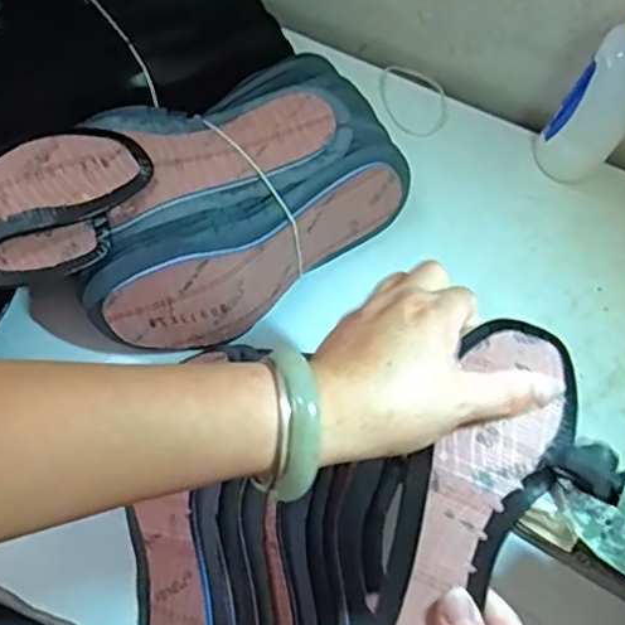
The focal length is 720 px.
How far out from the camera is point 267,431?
30.4 cm

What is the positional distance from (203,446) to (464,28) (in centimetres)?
44.6

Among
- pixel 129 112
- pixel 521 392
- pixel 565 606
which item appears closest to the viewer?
pixel 521 392

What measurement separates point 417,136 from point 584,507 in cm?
36.9

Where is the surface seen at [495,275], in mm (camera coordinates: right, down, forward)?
(151, -30, 591)

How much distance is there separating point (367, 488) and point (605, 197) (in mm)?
331

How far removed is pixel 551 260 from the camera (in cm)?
59.8

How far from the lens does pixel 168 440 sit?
289 mm

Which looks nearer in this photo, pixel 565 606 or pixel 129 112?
pixel 565 606

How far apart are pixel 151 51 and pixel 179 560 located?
1.237 ft

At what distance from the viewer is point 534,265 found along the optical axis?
59.7cm

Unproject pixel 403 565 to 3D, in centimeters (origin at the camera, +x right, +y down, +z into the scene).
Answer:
(4.5, 12.5, 35.1)

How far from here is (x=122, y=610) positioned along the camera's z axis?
51.7 centimetres

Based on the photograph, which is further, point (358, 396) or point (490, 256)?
point (490, 256)

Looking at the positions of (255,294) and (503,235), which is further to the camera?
(503,235)

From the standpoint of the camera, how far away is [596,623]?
495 millimetres

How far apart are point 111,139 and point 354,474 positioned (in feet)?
0.951

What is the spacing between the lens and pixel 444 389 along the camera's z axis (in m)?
0.333

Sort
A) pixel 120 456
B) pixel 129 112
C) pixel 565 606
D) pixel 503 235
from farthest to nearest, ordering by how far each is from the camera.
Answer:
pixel 503 235, pixel 129 112, pixel 565 606, pixel 120 456

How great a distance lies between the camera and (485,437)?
35.7 centimetres

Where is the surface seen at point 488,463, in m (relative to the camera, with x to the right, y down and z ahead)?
(0.087, 0.075, 0.353)

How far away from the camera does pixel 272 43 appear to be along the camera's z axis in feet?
1.892

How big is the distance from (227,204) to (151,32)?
15.7cm
